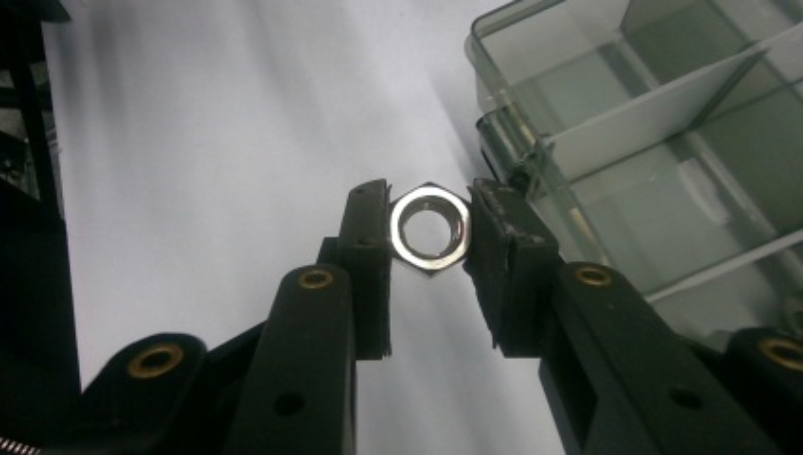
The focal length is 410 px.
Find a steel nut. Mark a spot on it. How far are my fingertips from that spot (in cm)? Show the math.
Where the fingertips would meet: pixel (433, 251), depth ≈ 11.2 cm
Steel nut: pixel (430, 198), depth ≈ 9.3 cm
Forward = object depth − fingertip depth = 9.3 − 11.2 = -1.9 cm
Right of the fingertips ≈ -0.2 cm
Down from the fingertips ≈ -1.3 cm
Straight-line distance = √(forward² + right² + down²) = √((-1.9)² + (-0.2)² + (-1.3)²) = 2.3 cm
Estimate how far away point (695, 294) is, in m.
0.132
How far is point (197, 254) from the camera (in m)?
0.173
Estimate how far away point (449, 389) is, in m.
0.138
